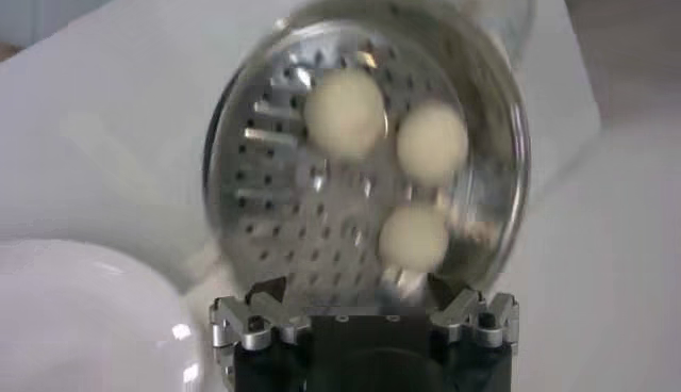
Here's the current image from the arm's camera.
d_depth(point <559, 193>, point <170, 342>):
0.229 m
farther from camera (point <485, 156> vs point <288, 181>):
Point <485, 156>
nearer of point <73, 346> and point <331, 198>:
Point <331, 198>
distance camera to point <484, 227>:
0.365 m
